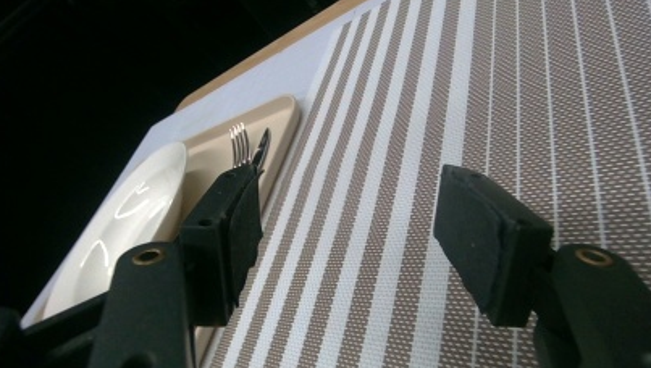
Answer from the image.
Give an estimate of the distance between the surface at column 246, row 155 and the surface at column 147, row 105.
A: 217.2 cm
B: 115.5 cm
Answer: B
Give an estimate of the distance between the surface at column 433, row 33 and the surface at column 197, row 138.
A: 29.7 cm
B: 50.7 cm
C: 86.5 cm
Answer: A
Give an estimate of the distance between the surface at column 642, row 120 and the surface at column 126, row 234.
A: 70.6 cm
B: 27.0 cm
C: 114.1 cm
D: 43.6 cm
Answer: D
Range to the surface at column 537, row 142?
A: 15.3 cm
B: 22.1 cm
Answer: A
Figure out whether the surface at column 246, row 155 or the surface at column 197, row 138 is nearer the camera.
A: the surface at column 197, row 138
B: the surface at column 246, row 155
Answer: B
